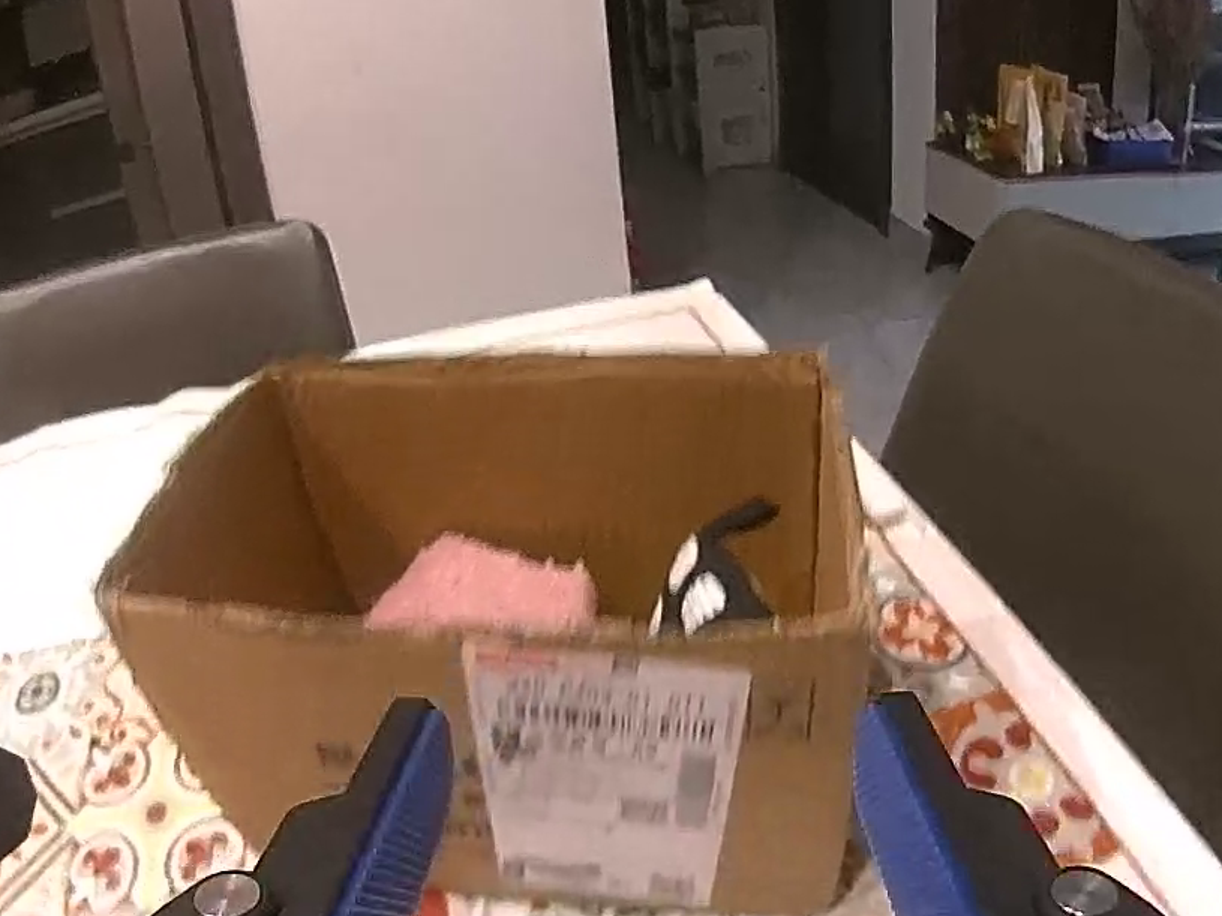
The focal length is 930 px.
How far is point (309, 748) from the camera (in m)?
0.267
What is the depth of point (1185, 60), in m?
2.237
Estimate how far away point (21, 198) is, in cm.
279.5
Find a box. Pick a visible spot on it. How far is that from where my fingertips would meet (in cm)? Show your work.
Where the fingertips would meet: pixel (658, 727), depth ≈ 12.9 cm
Box: pixel (317, 484), depth ≈ 38.9 cm
Ahead = object depth - fingertip depth = 38.9 - 12.9 = 26.0 cm
Right of the fingertips ≈ -14.8 cm
Down from the fingertips ≈ -3.1 cm
Total distance = sqrt(ahead^2 + right^2 + down^2) = sqrt(26.0^2 + (-14.8)^2 + (-3.1)^2) = 30.1 cm
